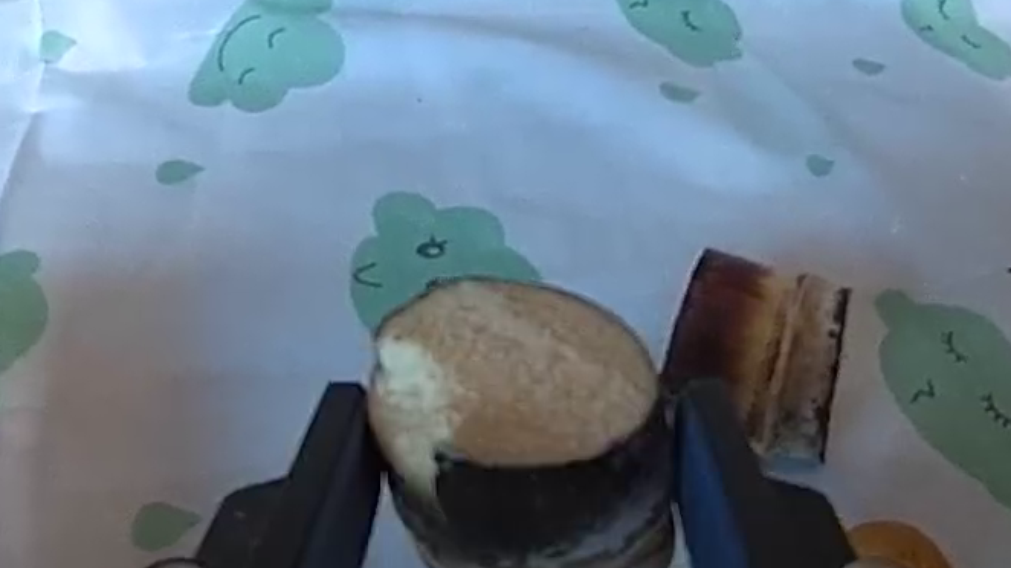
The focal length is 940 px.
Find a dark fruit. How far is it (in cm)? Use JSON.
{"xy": [521, 426], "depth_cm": 10.1}
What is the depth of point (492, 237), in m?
0.23
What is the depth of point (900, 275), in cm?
22.8
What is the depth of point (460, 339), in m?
0.11
